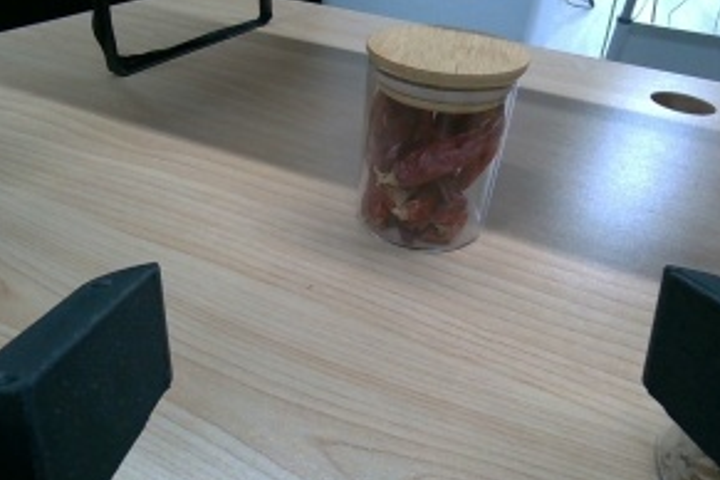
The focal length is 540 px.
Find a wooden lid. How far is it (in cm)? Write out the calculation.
Position in the image: (434, 55)
Edges: (366, 46), (523, 68)
Apparent span = sqrt((523 - 366)^2 + (68 - 46)^2) = 159 px
Real span ≈ 6.4 cm
Distance from the camera = focal length * real span / apparent span = 540 * 6.4 / 159 = 21.7 cm
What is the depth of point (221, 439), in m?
0.169
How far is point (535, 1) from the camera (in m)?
1.774
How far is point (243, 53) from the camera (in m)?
0.459
